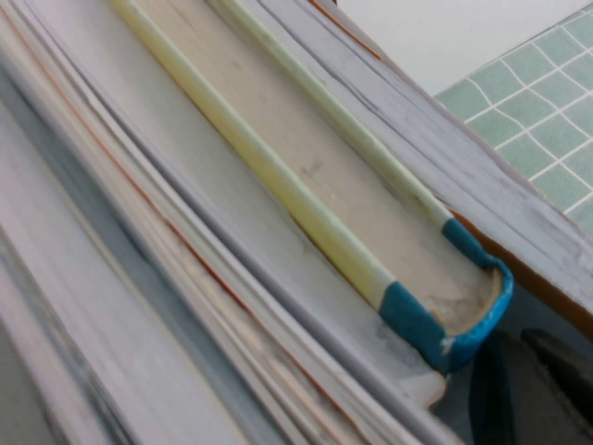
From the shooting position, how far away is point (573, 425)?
0.260 ft

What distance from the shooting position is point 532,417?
8.1 centimetres

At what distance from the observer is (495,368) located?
0.099 meters

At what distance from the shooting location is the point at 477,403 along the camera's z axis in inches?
4.30

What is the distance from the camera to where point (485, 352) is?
105 mm

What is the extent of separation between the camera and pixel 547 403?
0.085 metres

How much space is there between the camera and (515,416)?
0.269 feet

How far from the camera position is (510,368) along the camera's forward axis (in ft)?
0.313
